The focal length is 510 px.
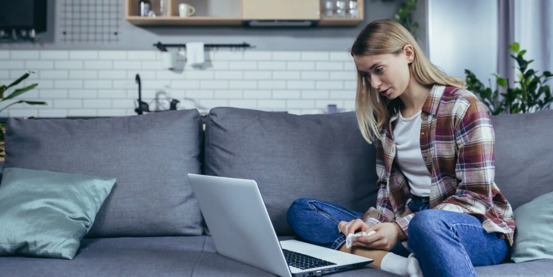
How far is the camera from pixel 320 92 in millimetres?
4508

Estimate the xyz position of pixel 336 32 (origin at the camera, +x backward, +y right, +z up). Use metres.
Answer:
(-4.53, 0.54, 0.95)

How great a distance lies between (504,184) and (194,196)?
1086 millimetres

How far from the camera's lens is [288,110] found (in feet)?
14.8

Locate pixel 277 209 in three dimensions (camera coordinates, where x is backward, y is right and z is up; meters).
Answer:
(-1.78, 0.00, -0.25)

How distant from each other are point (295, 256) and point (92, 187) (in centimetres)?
73

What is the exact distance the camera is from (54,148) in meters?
1.81

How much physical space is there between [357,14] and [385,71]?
2845 millimetres

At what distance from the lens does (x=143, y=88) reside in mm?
4438

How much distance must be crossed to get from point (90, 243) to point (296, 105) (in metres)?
3.01

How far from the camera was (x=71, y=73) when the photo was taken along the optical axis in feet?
14.5

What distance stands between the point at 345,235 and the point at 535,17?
2.37 m

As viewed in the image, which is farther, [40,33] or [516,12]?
[40,33]

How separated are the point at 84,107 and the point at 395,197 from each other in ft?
11.3

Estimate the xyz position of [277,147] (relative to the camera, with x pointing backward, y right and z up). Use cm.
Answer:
(-184, 0, -3)

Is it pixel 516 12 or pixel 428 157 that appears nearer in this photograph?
pixel 428 157

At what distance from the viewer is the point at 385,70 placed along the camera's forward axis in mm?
1591

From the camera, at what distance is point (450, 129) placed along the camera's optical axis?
4.94ft

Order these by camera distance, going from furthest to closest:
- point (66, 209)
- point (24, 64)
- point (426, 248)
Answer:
point (24, 64) > point (66, 209) > point (426, 248)

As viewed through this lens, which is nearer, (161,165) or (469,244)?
(469,244)

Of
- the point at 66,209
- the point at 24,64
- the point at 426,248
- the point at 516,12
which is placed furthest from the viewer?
the point at 24,64

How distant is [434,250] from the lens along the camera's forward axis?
120 centimetres

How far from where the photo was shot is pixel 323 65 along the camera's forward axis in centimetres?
450
